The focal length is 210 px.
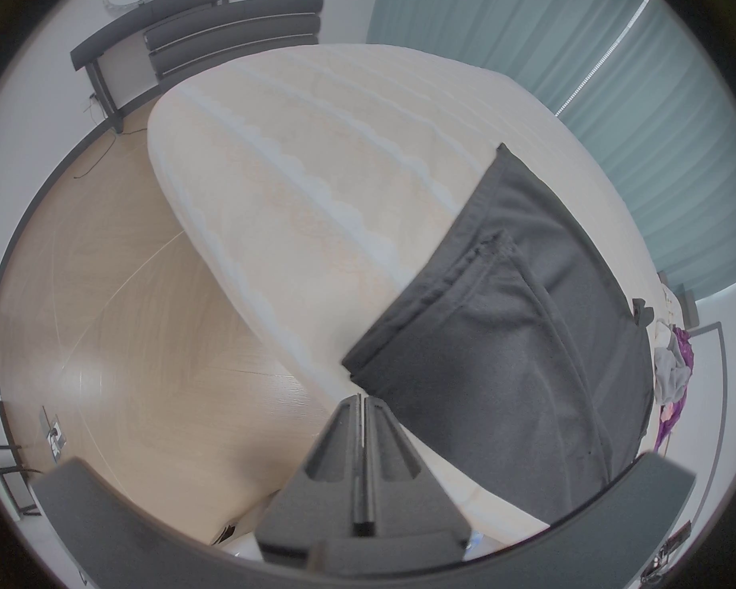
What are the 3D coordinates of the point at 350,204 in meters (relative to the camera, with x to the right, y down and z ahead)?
(-0.011, -0.056, 0.124)

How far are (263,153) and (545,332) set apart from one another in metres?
0.248

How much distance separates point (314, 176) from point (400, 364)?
0.130 meters

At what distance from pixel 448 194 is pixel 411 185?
0.032 meters

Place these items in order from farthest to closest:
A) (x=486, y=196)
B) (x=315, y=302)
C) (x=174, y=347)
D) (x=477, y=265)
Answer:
1. (x=174, y=347)
2. (x=486, y=196)
3. (x=477, y=265)
4. (x=315, y=302)

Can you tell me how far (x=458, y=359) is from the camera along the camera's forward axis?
0.370 feet

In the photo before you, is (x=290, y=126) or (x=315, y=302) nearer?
(x=315, y=302)

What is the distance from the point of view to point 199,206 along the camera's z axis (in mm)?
118

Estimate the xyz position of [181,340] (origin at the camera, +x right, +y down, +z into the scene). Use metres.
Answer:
(-0.497, 0.122, 0.428)

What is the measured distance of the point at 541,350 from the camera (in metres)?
0.126

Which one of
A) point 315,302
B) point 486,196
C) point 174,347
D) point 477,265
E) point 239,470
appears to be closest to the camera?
point 315,302

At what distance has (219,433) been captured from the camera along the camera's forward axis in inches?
15.11

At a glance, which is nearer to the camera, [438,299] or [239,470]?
[438,299]

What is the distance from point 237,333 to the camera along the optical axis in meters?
0.469

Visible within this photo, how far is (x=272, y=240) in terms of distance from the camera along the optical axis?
0.369ft

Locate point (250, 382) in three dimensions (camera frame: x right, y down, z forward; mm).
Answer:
(-287, 216, 441)

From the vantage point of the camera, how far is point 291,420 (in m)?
0.438

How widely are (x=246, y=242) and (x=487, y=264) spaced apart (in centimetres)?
15.9

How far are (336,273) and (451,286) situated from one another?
6.9 cm

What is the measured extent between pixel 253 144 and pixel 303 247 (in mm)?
102

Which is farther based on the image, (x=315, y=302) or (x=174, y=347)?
(x=174, y=347)

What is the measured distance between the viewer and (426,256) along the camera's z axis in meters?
0.126

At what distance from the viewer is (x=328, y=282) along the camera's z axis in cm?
11.1
